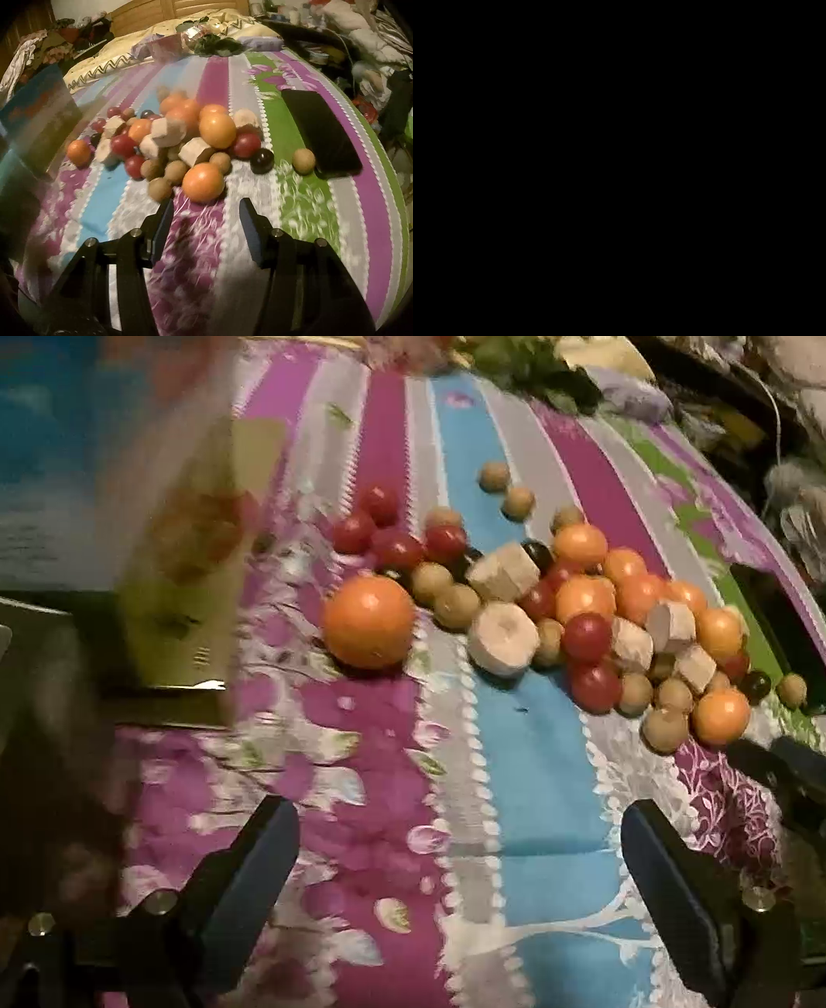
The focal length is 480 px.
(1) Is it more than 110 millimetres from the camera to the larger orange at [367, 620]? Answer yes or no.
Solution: yes
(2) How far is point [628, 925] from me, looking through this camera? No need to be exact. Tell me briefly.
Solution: Roughly 173 millimetres from the viewpoint.
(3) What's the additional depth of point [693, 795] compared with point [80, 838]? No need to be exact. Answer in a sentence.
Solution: My estimate is 103 millimetres.
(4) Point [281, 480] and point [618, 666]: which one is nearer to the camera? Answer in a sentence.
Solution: That's point [618, 666].
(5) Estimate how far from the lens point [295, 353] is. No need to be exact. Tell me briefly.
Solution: 471 millimetres, roughly.
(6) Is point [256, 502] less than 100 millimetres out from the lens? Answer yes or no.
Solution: no
